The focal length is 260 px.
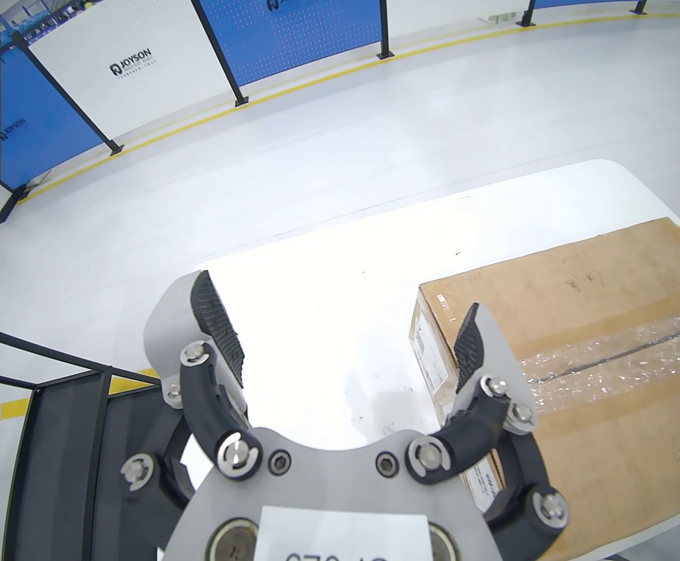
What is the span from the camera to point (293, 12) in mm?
1905

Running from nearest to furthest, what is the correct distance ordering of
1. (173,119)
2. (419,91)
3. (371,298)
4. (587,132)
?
(371,298), (587,132), (419,91), (173,119)

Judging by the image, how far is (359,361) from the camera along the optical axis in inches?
15.91

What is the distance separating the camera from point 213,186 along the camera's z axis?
71.53 inches

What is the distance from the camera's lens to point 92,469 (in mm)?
672

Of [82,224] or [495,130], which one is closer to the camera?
[495,130]

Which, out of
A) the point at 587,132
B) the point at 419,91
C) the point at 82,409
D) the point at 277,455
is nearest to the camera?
the point at 277,455

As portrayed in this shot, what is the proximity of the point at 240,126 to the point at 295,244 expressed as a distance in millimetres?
2203

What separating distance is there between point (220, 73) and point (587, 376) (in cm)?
307.4

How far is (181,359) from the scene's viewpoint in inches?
3.08

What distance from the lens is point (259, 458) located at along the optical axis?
5.9cm

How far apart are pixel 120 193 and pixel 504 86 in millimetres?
3119

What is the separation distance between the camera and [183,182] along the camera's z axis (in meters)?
1.925

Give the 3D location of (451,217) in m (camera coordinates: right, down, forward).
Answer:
(0.246, -0.138, 0.508)

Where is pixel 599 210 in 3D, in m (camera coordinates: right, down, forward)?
(0.517, -0.145, 0.450)

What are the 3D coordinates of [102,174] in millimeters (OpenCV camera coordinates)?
(-2184, -1067, 2305)

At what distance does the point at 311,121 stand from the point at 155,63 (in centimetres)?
145.9

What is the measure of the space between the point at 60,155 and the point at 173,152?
139.6 centimetres

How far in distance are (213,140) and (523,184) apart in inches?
94.94

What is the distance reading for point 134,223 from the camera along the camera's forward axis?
5.889ft

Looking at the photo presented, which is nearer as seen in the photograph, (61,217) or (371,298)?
(371,298)

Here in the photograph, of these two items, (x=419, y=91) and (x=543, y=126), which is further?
(x=419, y=91)

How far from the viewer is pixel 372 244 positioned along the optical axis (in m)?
0.515
